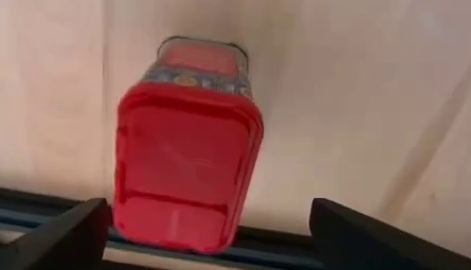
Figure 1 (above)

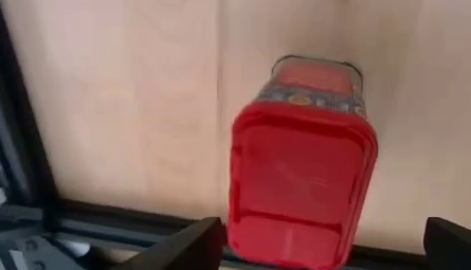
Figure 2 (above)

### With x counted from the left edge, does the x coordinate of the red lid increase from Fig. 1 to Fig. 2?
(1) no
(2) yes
2

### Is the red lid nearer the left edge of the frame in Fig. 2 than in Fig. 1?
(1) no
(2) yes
1

